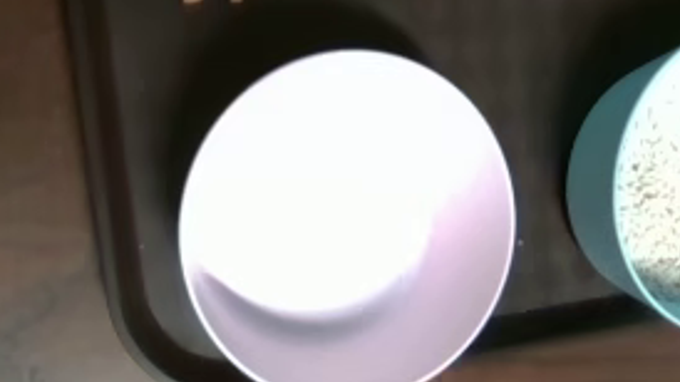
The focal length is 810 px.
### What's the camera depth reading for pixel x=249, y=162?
302 millimeters

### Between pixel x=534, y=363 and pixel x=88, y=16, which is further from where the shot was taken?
pixel x=534, y=363

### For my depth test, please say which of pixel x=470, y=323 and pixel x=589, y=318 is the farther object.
pixel x=589, y=318

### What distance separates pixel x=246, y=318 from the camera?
299 millimeters

